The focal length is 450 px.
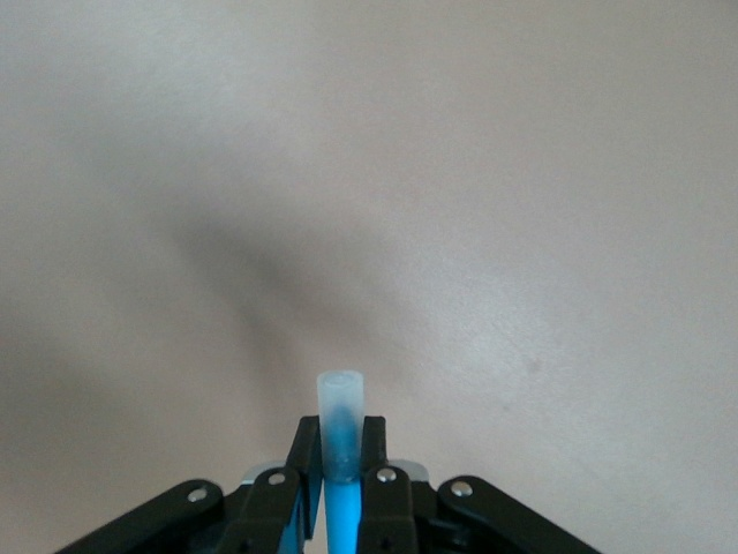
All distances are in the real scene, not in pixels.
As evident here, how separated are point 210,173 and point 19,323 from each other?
0.169 m

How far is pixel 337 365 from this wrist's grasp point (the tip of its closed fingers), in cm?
14.0

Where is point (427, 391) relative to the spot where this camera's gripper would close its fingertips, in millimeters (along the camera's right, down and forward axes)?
(48, 17, 139)

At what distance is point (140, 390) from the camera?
0.305 metres

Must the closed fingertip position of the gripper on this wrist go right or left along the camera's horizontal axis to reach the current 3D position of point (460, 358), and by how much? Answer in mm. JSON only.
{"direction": "right", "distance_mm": 71}

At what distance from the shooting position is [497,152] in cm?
30.0

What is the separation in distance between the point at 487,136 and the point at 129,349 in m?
0.284

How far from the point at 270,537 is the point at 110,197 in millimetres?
290

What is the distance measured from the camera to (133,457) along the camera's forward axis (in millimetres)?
305

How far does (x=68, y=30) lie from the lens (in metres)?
0.304

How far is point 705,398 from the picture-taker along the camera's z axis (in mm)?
299

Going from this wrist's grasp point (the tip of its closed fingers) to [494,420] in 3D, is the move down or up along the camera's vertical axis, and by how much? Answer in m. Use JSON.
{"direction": "down", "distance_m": 0.036}

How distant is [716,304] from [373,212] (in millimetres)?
240

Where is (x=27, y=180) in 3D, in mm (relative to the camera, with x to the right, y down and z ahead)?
(-238, -68, 305)

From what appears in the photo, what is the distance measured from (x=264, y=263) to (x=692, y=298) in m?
0.290

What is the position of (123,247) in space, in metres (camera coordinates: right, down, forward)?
(-0.170, -0.021, 0.304)

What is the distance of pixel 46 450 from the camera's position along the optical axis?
12.05 inches

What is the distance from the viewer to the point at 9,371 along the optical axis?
0.306 metres

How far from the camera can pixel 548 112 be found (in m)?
0.299

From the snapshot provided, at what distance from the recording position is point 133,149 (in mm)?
304

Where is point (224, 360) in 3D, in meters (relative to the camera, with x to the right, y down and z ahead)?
(-0.101, 0.056, 0.304)

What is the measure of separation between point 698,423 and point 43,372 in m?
0.450
